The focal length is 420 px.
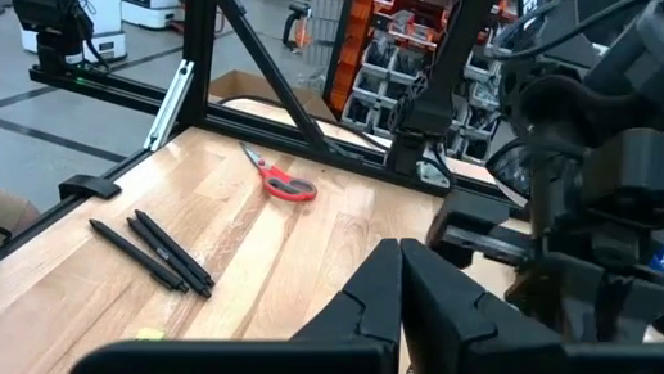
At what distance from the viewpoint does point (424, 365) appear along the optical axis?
79 mm

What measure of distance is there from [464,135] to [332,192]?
1.824 m

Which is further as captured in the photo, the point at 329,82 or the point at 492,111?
the point at 329,82

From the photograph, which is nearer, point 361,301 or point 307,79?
point 361,301

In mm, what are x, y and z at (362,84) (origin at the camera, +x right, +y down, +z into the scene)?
(183, -599, 2414)

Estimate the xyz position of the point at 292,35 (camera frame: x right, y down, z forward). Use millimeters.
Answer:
(-364, -1410, 3878)

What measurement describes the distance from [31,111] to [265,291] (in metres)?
2.431

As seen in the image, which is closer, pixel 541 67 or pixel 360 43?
pixel 541 67

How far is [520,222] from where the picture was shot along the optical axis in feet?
2.104

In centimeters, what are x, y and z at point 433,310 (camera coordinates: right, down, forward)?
(1.8, 2.1, 7.1)

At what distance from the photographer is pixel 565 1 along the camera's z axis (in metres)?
0.344

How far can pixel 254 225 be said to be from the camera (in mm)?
512

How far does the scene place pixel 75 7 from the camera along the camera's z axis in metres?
0.655

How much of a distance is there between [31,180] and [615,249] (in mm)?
2108

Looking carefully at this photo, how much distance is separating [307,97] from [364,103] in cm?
39.0

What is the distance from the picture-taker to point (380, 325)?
0.062m

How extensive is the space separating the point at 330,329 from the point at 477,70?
7.066 ft

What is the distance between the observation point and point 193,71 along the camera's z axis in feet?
2.122

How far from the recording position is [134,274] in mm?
406

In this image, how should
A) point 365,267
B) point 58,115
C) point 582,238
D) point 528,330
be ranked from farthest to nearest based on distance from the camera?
point 58,115, point 582,238, point 365,267, point 528,330

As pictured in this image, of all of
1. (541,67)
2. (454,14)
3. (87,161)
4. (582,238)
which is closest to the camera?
(582,238)

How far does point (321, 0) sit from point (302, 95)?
63.5 cm

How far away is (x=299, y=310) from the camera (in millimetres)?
412
